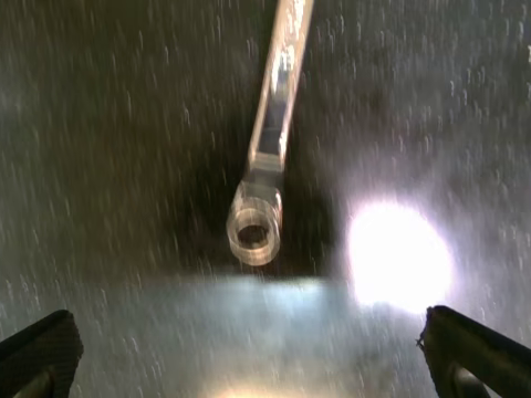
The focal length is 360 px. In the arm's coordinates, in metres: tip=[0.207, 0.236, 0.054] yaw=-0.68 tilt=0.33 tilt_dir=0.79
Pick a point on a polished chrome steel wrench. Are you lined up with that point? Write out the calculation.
Polished chrome steel wrench: pixel (253, 226)
Where the gripper would land: (247, 261)
Error right in the image ≈ 0.002 m
Error up in the image ≈ 0.016 m
Image right, in the arm's axes = (cos(yaw), sin(yaw)) = (cos(-0.68), sin(-0.68)) = (0.778, -0.629)
Image up, in the arm's axes = (-sin(yaw), cos(yaw)) = (0.629, 0.778)
Move = error right × image right + error up × image up = 0.002 × (0.778, -0.629) + 0.016 × (0.629, 0.778) = (0.012, 0.011) m
Goal = tip + move = (0.207, 0.236) + (0.012, 0.011) = (0.219, 0.247) m
Distance to move = √(0.012² + 0.011²) = 0.016 m
Lined up (within 0.02 m)? 0.016 < 0.02, so yes
